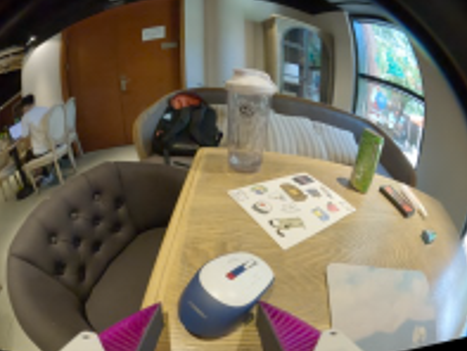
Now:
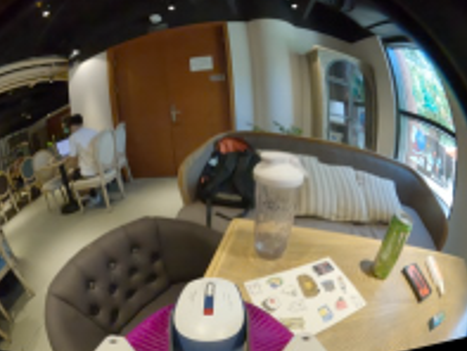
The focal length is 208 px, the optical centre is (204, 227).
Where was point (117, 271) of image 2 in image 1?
[80, 221]
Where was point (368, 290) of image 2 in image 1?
[353, 199]
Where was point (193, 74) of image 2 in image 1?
[144, 43]
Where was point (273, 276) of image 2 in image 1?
[256, 185]
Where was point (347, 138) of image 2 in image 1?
[301, 96]
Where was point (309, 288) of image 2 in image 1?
[295, 194]
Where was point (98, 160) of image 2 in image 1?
[49, 135]
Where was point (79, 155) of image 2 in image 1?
[31, 134]
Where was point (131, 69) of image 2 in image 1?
[83, 46]
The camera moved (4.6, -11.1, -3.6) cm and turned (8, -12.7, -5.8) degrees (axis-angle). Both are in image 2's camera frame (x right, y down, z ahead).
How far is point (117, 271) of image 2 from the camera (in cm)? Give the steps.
In image 1: (80, 221)
Lens distortion: too large to triangulate
Estimated depth ≈ 60.9 cm
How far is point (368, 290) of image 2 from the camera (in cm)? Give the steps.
In image 1: (353, 199)
Lens distortion: too large to triangulate
Estimated depth ≈ 31.3 cm
